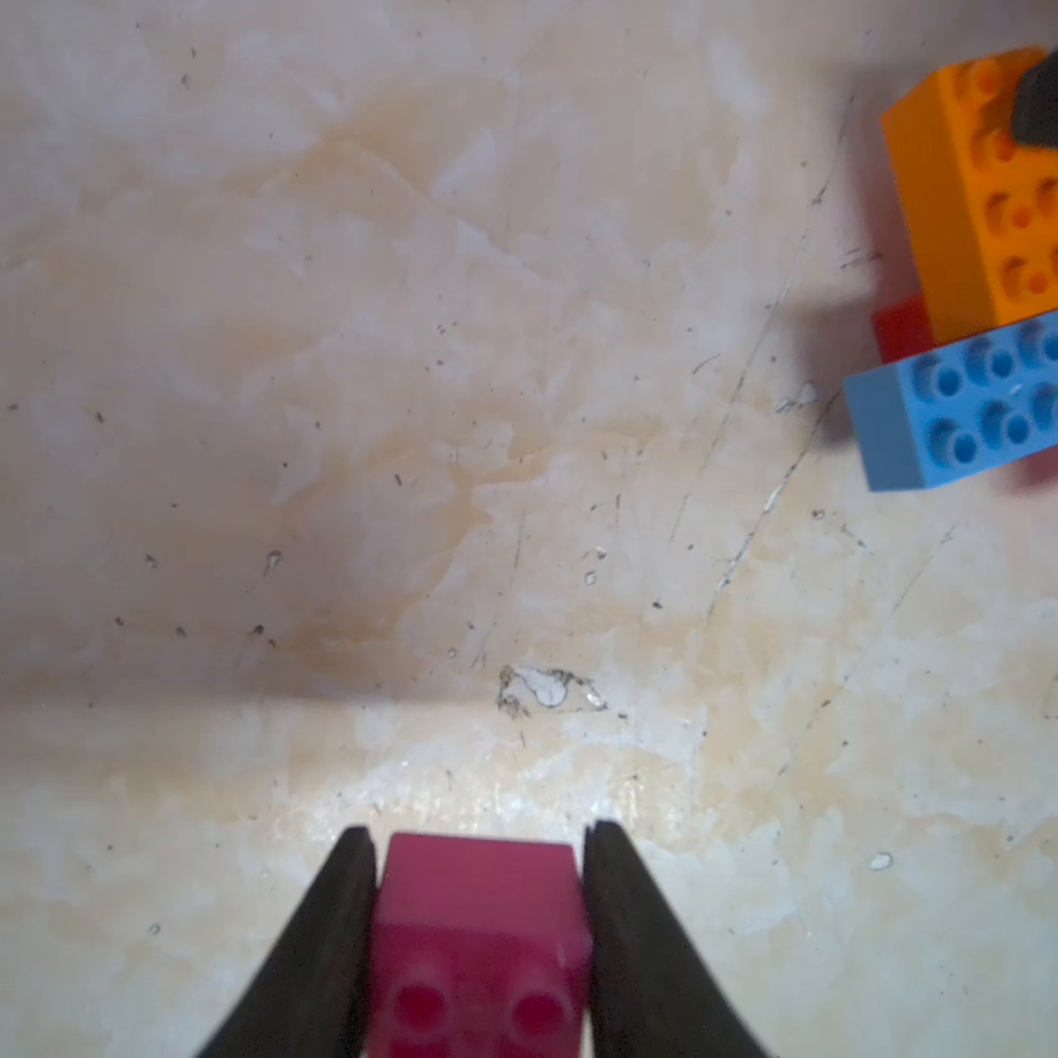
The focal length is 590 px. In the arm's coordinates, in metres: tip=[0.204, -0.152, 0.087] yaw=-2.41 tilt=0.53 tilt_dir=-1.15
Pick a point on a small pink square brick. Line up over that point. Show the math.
Small pink square brick: at (480, 925)
Going straight down, the gripper lands at: (473, 858)
Gap right in the image ≈ -0.002 m
Gap up in the image ≈ -0.001 m
Image right, in the arm's axes = (cos(yaw), sin(yaw)) = (cos(-2.41), sin(-2.41)) = (-0.744, -0.668)
Image up, in the arm's axes = (-sin(yaw), cos(yaw)) = (0.668, -0.744)
Move = gap right * image right + gap up * image up = -0.002 * (-0.744, -0.668) + (-0.001) * (0.668, -0.744) = (0.001, 0.002) m
New position = tip + move = (0.204, -0.152) + (0.001, 0.002) = (0.205, -0.150) m
Distance to move = sqrt(0.001^2 + 0.002^2) = 0.002 m
Lined up before moving (within 0.02 m)? 0.002 < 0.02, so yes
